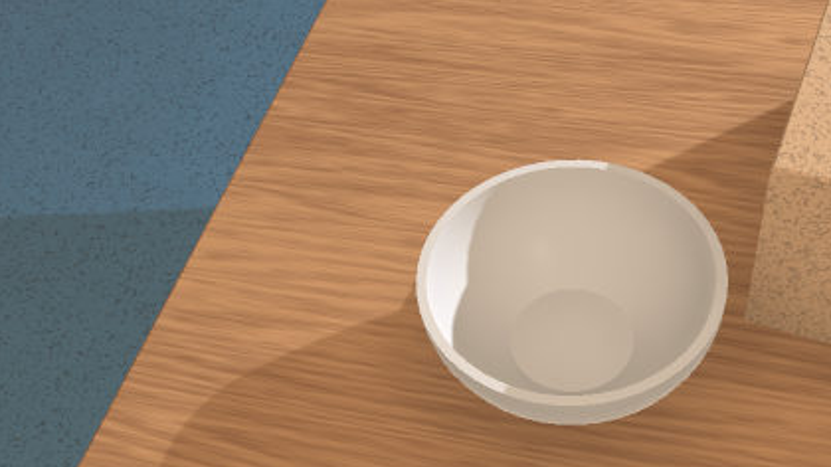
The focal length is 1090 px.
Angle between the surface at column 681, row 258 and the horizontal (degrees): 63°
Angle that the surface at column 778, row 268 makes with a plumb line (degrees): 0°
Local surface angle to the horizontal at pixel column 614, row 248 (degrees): 45°
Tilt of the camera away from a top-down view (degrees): 41°
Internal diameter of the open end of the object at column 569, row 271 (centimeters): 10 centimetres
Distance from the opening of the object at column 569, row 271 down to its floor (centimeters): 4 centimetres
